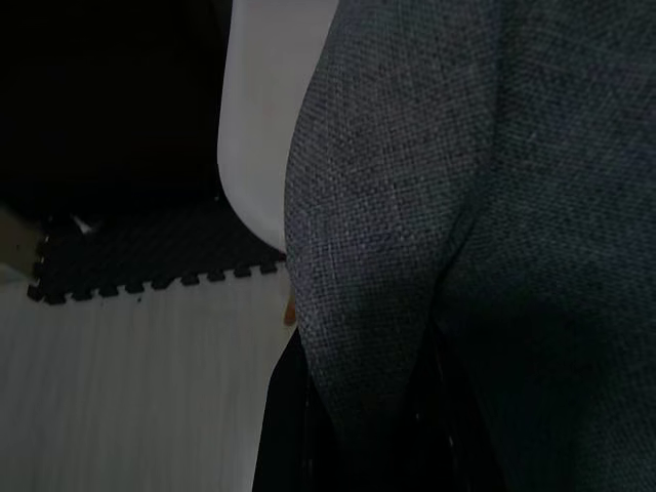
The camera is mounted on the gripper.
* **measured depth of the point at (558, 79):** 6.9 cm
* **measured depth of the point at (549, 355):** 8.1 cm
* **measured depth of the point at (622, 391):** 8.4 cm
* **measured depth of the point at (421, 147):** 6.5 cm
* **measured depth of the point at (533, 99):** 7.1 cm
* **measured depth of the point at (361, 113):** 6.9 cm
